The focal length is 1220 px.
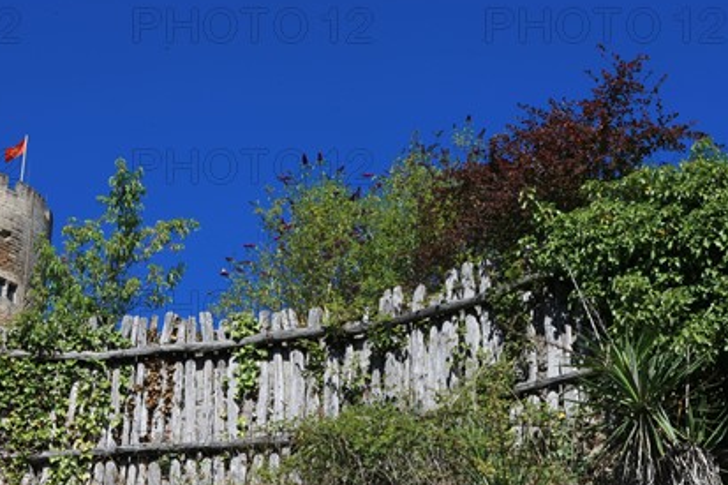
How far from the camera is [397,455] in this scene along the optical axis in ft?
30.0

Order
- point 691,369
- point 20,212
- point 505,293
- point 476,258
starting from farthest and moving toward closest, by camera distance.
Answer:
point 20,212
point 476,258
point 505,293
point 691,369

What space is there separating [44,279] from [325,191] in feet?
15.2

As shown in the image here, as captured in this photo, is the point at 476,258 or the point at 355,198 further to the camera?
the point at 355,198

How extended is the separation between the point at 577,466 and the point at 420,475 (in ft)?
4.27

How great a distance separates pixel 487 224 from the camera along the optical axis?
1258cm

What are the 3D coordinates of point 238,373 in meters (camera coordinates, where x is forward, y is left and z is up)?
(11.46, 1.18, -1.23)

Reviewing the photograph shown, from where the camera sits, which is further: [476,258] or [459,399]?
[476,258]

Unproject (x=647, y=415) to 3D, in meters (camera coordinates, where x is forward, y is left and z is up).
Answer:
(8.68, -1.99, -1.21)

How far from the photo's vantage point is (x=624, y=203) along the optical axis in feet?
32.8

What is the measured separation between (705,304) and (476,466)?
81.6 inches

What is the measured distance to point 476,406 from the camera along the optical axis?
9.90 m

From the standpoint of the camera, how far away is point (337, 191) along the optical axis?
18880mm

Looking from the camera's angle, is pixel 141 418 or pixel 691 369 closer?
pixel 691 369

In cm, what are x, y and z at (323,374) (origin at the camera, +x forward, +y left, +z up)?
(1128, 38, -122)

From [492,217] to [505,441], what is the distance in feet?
11.9

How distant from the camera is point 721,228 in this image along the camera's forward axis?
9171mm

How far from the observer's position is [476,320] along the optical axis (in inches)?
421

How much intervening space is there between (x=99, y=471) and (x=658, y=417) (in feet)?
17.6

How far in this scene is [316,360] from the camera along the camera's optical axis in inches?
446

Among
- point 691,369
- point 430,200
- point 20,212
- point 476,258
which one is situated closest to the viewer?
point 691,369

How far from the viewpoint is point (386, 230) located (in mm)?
17287

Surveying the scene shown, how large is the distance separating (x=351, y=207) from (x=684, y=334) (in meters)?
9.78
